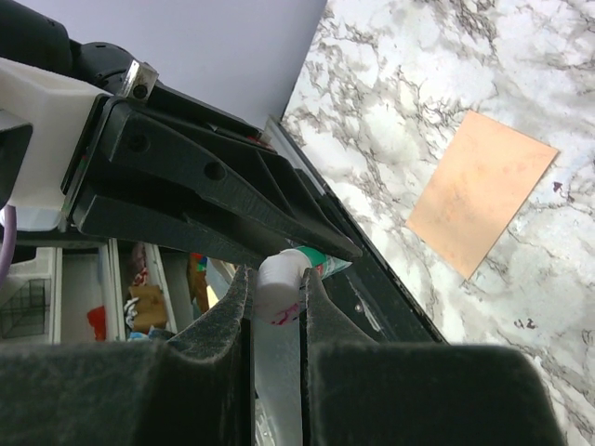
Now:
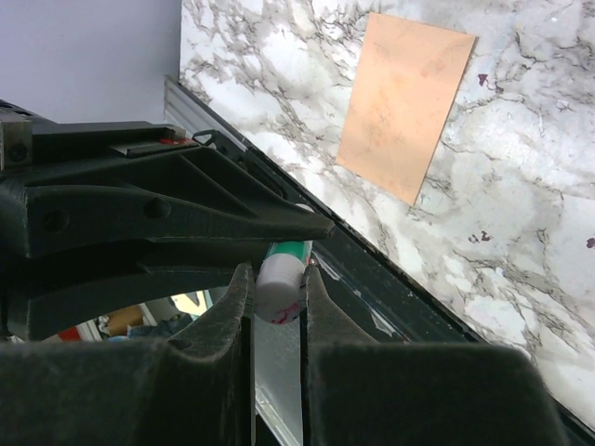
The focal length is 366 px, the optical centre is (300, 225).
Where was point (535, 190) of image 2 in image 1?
[587, 294]
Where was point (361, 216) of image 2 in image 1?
[415, 278]
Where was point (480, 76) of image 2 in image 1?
[555, 184]
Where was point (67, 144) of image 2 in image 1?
moved
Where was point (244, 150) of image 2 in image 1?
[322, 193]
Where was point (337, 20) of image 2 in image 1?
[437, 109]
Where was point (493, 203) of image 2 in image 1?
[544, 295]
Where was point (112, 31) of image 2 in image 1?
[242, 71]
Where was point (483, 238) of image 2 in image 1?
[529, 325]
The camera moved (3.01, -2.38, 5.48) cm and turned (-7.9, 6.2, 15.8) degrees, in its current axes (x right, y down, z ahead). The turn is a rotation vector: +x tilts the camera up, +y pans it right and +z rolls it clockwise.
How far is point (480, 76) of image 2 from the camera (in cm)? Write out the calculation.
Match in image 1: (555, 184)
Lens distortion: small
Corrected for the turn = (555, 184) rotated by (7.9, -6.2, -15.8) degrees = (482, 75)
Disparity in x = 482 - 480 = 2 px, too small to triangulate
Estimated depth ~ 29.5 cm
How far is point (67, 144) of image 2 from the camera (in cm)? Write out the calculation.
Match in image 1: it moved, so can't triangulate
Estimated depth ~ 13.2 cm
